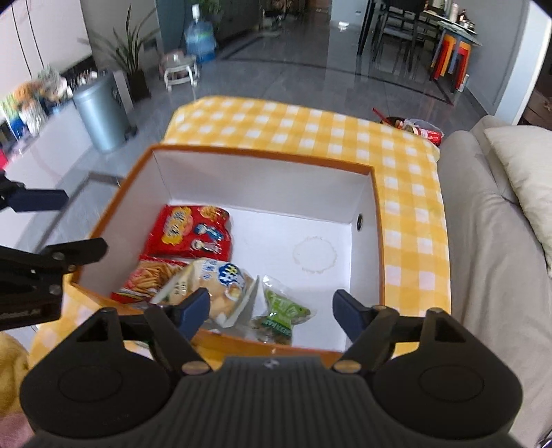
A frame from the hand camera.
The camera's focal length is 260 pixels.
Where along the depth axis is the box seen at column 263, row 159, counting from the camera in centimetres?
About 30.7 centimetres from the camera.
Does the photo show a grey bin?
yes
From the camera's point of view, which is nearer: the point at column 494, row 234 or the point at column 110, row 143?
The point at column 494, row 234 is closest.
